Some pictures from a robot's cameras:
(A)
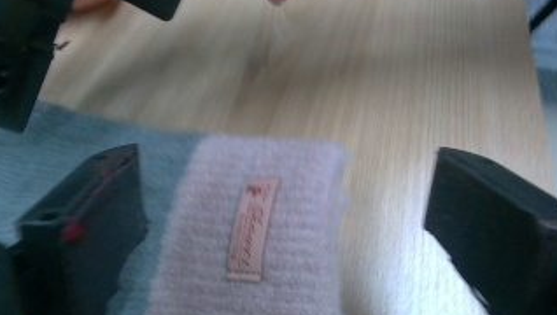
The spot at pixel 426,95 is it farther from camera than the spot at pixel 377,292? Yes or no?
Yes.

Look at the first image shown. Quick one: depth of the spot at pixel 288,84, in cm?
19.0cm, roughly.

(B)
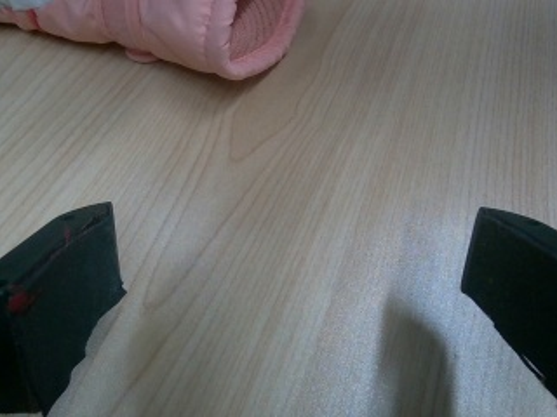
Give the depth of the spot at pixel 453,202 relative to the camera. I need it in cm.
Somewhere near 13.3cm.

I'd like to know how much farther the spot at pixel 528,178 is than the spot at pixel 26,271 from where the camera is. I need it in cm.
Looks like 8.2cm.

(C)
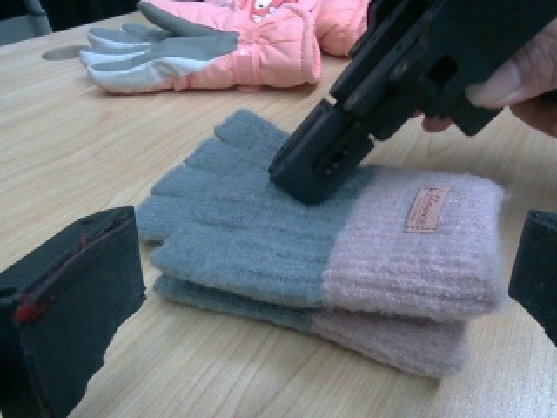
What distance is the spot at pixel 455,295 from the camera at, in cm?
10.0cm or so.

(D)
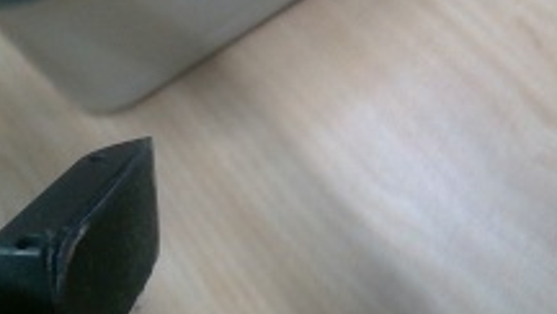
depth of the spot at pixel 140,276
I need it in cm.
About 8.6cm from the camera.

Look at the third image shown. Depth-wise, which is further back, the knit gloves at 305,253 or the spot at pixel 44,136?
I think the spot at pixel 44,136.

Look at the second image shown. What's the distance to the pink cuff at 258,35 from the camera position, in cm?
Roughly 17.0cm from the viewpoint.

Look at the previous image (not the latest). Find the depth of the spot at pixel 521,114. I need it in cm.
Somewhere near 16.4cm.

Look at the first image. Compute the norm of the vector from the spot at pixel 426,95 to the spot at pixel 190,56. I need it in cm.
Approximately 12.3cm.

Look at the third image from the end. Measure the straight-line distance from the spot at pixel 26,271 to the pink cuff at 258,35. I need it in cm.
approx 14.6cm

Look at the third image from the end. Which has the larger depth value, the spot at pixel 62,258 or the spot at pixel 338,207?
That's the spot at pixel 338,207.

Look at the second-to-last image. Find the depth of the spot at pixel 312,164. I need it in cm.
I'd estimate 15.0cm.

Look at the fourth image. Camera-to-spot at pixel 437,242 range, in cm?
The depth is 19.4cm.

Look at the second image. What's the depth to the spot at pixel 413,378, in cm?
The spot at pixel 413,378 sits about 10.1cm away.

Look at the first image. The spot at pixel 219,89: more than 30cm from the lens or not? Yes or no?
No.

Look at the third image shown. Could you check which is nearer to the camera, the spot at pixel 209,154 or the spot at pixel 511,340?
Pretty sure it's the spot at pixel 511,340.

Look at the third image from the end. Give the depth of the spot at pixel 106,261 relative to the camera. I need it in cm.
That's 8.2cm.

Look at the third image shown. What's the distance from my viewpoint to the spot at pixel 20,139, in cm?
The depth is 26.3cm.

